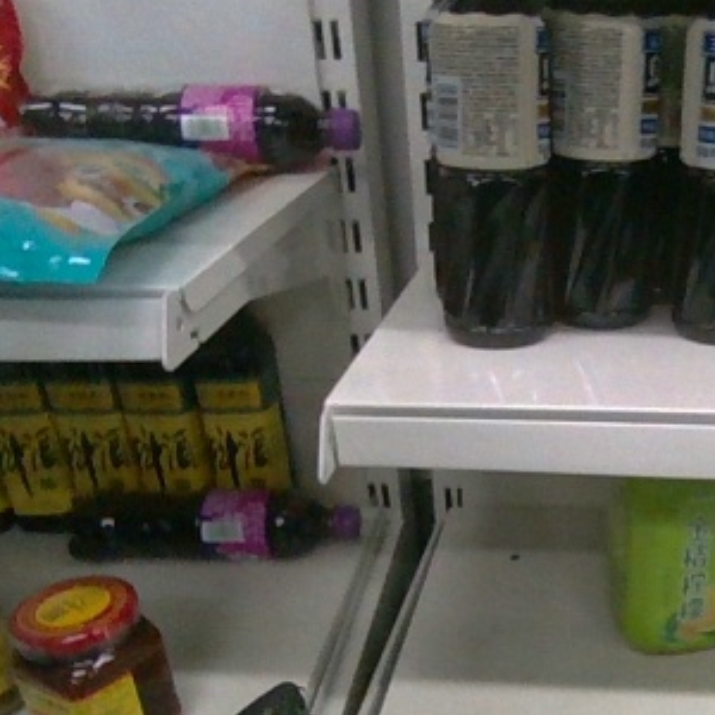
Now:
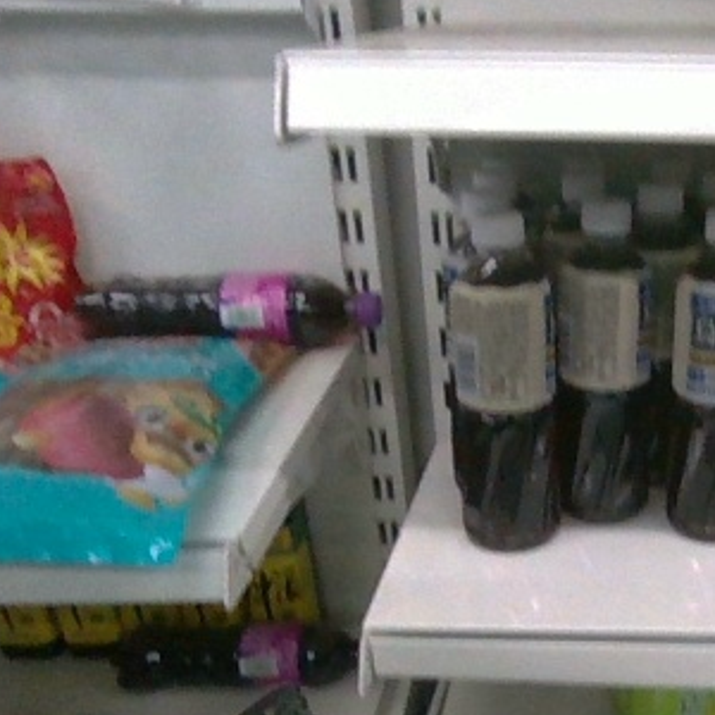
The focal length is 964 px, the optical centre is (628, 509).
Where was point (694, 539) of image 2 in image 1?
[703, 342]
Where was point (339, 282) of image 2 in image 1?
[314, 100]
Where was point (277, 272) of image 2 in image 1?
[245, 85]
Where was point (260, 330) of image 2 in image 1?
[225, 143]
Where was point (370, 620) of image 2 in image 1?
[333, 399]
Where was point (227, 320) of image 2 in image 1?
[188, 132]
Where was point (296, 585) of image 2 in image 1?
[266, 449]
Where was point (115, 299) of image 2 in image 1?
[65, 109]
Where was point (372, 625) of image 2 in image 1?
[336, 404]
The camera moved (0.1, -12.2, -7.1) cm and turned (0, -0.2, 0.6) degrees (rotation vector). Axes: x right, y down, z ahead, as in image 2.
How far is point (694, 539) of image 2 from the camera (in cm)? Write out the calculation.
Match in image 1: (703, 342)
Lens distortion: small
Corrected for the turn = (703, 342) rotated by (0, 0.2, -0.6) degrees = (705, 341)
Parallax in y = 341 − 539 = -198 px
Pixels from centre = 341 − 509 = -168 px
Depth = (focal length × move down − pixels from centre × move ahead) ÷ parallax = (964 × (-12.2) − (-168) × (-7.1)) ÷ (-198) = (-11760.8 − 1192.8) ÷ (-198) = -12953.6 ÷ (-198) = 65.4 cm
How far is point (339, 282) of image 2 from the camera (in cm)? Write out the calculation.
Match in image 1: (314, 100)
Lens distortion: small
Corrected for the turn = (314, 100) rotated by (0, 0.2, -0.6) degrees = (313, 104)
Parallax in y = 104 − 282 = -178 px
Pixels from centre = 104 − 509 = -405 px
Depth = (focal length × move down − pixels from centre × move ahead) ÷ parallax = (964 × (-12.2) − (-405) × (-7.1)) ÷ (-178) = (-11760.8 − 2875.5) ÷ (-178) = -14636.3 ÷ (-178) = 82.2 cm
